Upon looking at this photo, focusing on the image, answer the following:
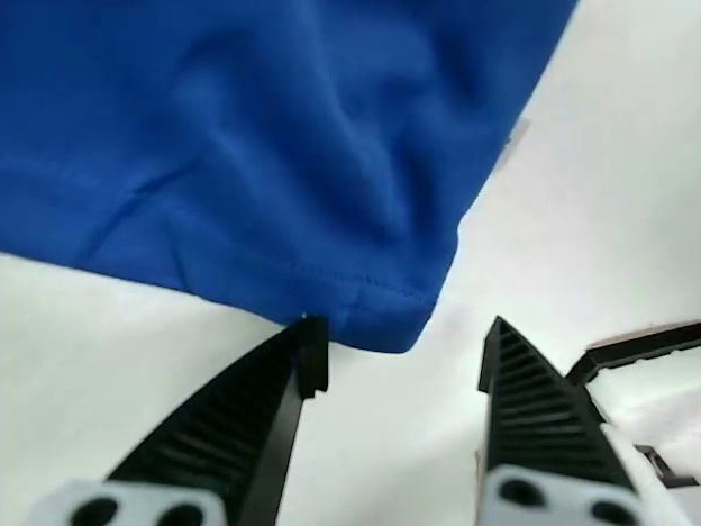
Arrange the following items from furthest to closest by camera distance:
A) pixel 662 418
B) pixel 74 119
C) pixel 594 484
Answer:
pixel 662 418 > pixel 74 119 > pixel 594 484

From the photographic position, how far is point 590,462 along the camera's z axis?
0.081 meters

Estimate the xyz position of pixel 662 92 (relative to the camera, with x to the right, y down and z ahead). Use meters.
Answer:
(0.079, -0.043, 0.128)

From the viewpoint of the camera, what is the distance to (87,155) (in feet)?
0.343

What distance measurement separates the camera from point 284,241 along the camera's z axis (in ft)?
0.406

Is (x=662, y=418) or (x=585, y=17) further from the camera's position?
(x=662, y=418)

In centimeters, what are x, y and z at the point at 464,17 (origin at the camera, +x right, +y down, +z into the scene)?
(2.3, -5.0, 10.3)

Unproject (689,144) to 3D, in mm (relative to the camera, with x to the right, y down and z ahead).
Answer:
(93, -33, 140)

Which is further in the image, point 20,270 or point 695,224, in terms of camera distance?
point 695,224

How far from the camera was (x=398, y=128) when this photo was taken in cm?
11.5

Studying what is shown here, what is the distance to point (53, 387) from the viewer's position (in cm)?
13.5

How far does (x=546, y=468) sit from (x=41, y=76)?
11.2 centimetres

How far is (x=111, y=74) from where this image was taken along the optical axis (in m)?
0.097

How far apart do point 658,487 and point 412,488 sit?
90 mm

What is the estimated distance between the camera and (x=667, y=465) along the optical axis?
20.4 centimetres

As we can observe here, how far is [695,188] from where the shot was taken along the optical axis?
0.150 meters

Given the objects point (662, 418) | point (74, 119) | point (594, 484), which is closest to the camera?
point (594, 484)

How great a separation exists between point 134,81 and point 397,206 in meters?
0.063

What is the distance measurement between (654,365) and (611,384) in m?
0.020

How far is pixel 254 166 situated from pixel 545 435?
0.079 meters

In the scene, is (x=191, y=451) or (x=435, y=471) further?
(x=435, y=471)

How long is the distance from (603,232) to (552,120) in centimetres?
4.5

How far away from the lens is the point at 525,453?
0.275ft
